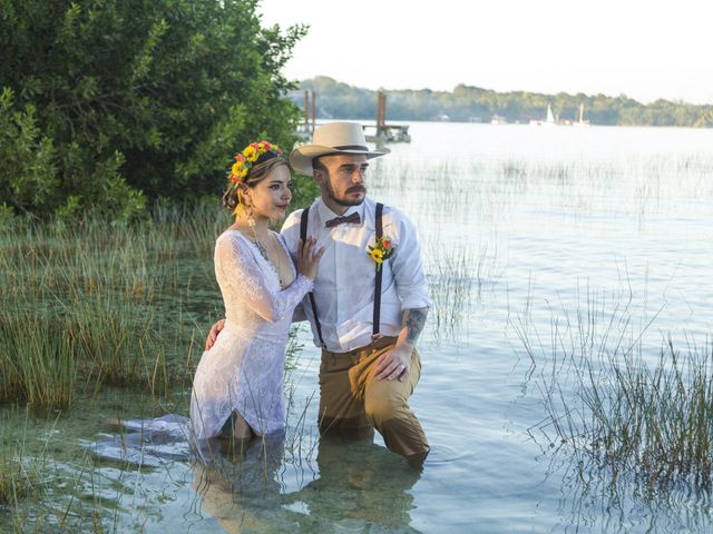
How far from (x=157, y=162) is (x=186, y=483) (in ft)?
33.7

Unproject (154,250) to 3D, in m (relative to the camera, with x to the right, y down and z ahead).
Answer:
(-2.60, -0.21, 13.13)

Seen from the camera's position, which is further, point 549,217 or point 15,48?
point 549,217

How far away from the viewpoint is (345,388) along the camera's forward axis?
6.12 metres

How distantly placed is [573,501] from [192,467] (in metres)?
2.14

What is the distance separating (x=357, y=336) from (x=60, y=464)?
183 centimetres

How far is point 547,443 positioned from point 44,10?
940 cm

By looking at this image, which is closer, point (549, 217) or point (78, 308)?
point (78, 308)

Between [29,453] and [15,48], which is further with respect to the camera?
[15,48]

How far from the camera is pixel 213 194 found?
15.6 metres

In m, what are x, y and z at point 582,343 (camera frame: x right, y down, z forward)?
(2.06, 0.70, 9.33)

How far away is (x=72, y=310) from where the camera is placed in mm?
8375

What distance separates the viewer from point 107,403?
7.03 meters

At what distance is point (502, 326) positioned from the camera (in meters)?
10.4

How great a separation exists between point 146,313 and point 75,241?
3755 mm

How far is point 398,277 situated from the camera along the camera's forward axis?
19.4 feet

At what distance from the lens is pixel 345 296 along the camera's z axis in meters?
5.93

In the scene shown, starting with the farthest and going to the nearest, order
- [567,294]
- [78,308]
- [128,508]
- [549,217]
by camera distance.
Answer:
[549,217]
[567,294]
[78,308]
[128,508]

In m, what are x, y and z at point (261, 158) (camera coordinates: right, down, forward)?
(-0.52, -0.60, 5.63)

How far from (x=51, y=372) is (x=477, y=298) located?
19.8 ft

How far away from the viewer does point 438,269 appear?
13398mm

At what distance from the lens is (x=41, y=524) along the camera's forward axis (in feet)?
16.0

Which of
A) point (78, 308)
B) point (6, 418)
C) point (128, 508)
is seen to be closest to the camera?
point (128, 508)
